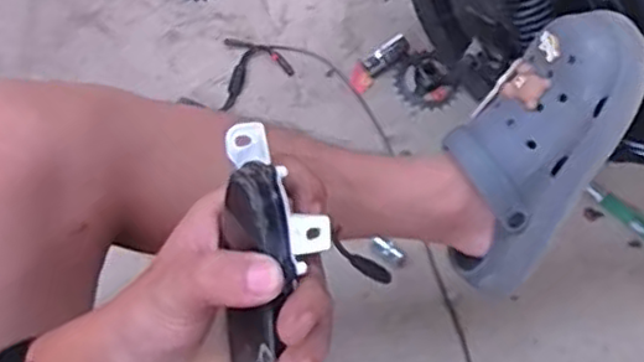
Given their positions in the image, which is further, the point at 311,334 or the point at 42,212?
the point at 42,212

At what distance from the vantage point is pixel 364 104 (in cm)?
100.3

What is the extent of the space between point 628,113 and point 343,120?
453 millimetres

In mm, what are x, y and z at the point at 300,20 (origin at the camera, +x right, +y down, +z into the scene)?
(-30, -226, 1041)

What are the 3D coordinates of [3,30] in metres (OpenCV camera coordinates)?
(-0.432, -0.205, 1.011)

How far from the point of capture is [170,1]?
1042mm

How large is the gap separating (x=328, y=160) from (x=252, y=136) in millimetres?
248

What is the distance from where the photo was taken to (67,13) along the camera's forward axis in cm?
102.7

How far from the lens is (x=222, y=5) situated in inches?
41.09

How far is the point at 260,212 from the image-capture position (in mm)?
318

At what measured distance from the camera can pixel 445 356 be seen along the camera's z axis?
88.4 centimetres

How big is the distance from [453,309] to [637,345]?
8.65 inches

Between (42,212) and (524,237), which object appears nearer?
(42,212)

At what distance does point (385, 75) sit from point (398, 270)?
0.27m

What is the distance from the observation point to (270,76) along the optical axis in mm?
1003

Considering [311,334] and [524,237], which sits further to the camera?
[524,237]

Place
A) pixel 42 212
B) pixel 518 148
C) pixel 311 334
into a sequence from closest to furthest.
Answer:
pixel 311 334 → pixel 42 212 → pixel 518 148

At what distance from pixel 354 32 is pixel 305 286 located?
0.77 meters

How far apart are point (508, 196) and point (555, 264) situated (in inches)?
12.84

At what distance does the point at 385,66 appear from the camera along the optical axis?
3.307ft

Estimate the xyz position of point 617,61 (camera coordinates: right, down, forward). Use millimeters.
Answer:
(229, -93, 575)

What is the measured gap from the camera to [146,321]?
33.4 cm

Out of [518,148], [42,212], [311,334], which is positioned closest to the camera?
[311,334]
